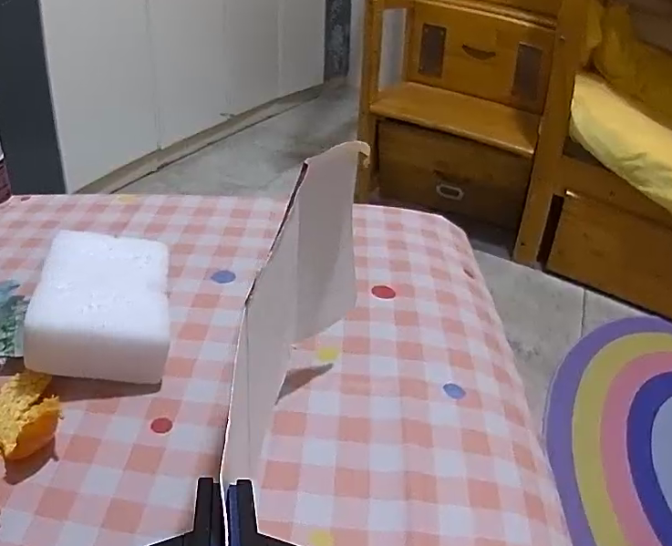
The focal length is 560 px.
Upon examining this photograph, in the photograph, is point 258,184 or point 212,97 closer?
point 258,184

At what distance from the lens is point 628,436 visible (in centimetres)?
85.8

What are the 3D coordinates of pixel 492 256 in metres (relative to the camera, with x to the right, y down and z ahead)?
(0.383, -0.048, 1.340)

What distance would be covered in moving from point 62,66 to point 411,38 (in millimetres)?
948

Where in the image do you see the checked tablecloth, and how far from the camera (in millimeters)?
(398,452), 237 millimeters

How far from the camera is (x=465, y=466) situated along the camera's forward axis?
0.234m

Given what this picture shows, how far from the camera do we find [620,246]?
1.184 m

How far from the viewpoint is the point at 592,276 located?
1244 millimetres

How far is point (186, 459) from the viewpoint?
220mm

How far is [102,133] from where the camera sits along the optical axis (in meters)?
1.376

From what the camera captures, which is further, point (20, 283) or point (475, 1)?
point (475, 1)

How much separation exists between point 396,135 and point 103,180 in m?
0.788

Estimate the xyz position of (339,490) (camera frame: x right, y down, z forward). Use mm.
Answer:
(3, 87, 216)

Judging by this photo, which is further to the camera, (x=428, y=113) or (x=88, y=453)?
(x=428, y=113)

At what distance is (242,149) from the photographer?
73.10 inches

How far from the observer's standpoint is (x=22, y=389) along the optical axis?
9.19 inches

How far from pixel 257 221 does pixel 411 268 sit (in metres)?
0.122

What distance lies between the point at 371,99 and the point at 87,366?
121.8 centimetres
